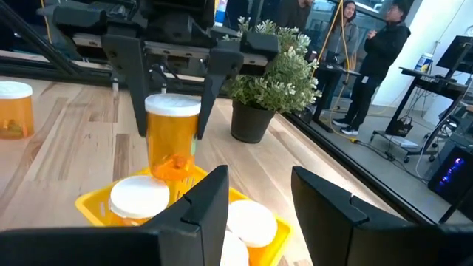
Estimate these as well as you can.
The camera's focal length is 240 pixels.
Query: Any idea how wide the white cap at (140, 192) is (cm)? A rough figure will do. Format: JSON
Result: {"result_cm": 4}
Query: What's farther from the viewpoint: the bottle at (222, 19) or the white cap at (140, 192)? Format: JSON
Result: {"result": "bottle"}
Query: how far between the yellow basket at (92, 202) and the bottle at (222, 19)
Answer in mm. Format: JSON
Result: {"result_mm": 1128}
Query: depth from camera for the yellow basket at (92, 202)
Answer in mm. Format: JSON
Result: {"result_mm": 193}
